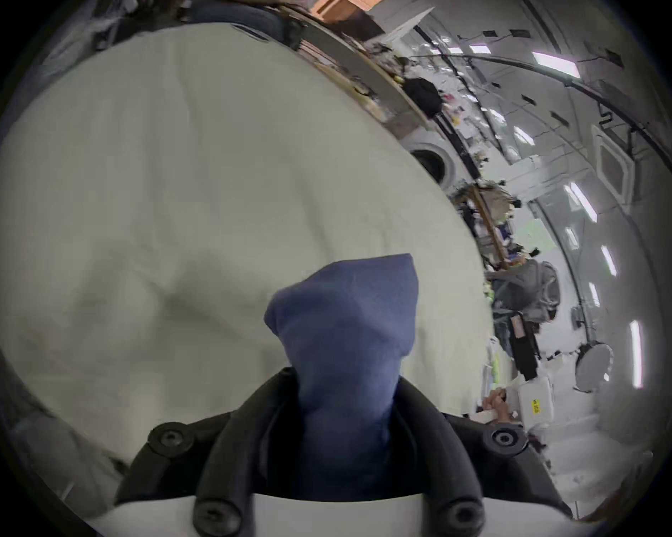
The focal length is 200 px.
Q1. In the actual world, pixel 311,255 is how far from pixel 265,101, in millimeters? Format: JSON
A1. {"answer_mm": 347}

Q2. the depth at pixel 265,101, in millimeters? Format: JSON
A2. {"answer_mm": 305}

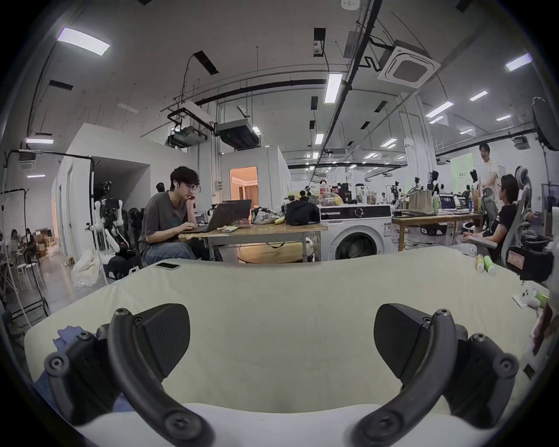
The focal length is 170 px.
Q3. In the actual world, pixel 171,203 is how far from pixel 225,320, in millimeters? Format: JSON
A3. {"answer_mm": 1145}

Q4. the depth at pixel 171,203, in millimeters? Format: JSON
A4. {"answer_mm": 1174}

